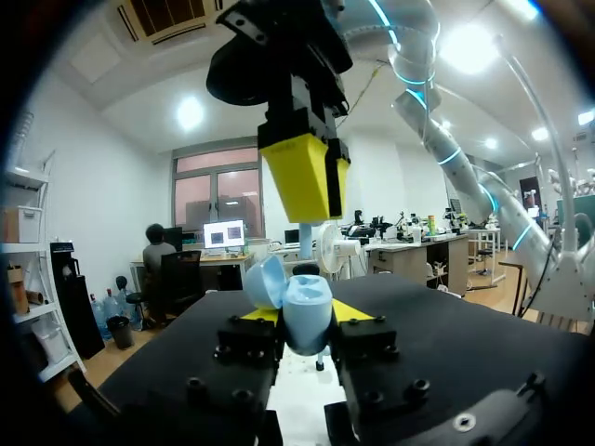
The real-world distance between pixel (148, 196) and pixel (374, 142) is approximately 12.3 feet.
Pixel (380, 90) sits 5.9 feet from the camera.
The estimated depth of pixel (258, 206) from the camera is 9.4 feet.
Of pixel (140, 223) and pixel (327, 304), the more distant from the viewpoint is pixel (140, 223).
From where the picture was taken, pixel (148, 196) is about 7.6 feet away.
The camera sees pixel (374, 142) at a depth of 9.4 feet.
Pixel (419, 271) appears at a camera distance of 4.7 feet.
